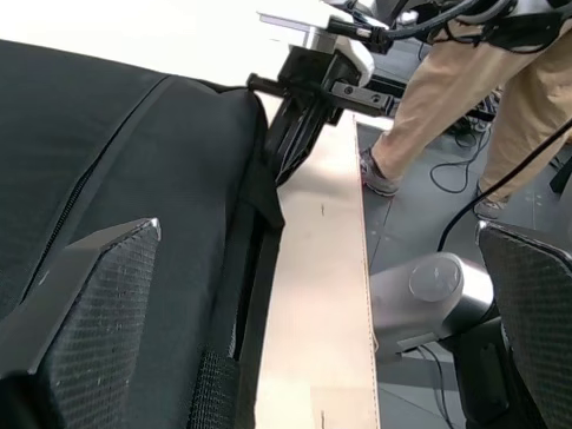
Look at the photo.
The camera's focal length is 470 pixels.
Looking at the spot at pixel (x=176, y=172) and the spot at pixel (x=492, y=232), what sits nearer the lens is the spot at pixel (x=492, y=232).
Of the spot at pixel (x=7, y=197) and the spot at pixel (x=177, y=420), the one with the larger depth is the spot at pixel (x=7, y=197).
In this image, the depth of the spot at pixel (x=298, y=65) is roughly 30.8 centimetres.
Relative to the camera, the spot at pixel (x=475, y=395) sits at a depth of 39.6 centimetres.
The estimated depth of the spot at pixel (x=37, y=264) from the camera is 22.9 centimetres.
